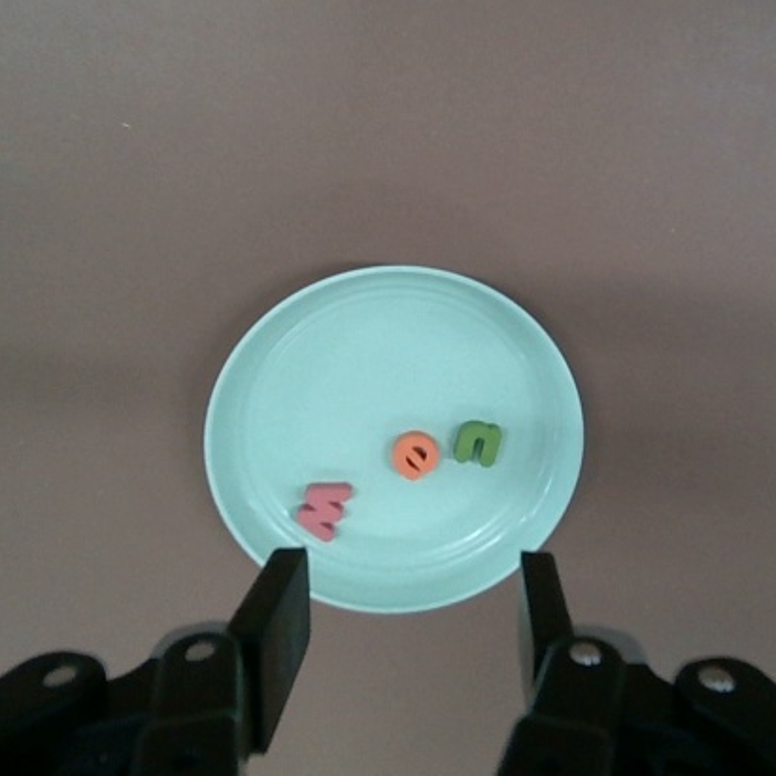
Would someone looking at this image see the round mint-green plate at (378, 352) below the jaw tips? no
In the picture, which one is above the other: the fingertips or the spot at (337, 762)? the fingertips
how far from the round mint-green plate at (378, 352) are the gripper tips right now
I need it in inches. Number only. 9.2
